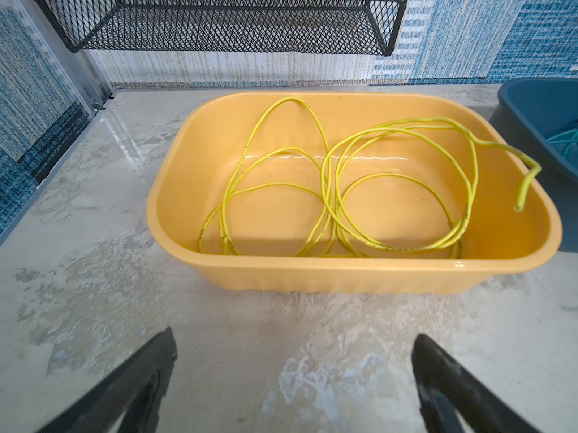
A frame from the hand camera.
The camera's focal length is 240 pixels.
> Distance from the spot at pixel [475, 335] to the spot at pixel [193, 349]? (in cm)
18.7
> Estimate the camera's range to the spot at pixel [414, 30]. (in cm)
34.9
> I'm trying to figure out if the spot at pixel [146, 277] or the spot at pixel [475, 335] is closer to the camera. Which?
spot at pixel [475, 335]
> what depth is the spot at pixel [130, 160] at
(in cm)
26.9
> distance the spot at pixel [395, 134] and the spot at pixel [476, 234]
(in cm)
12.2
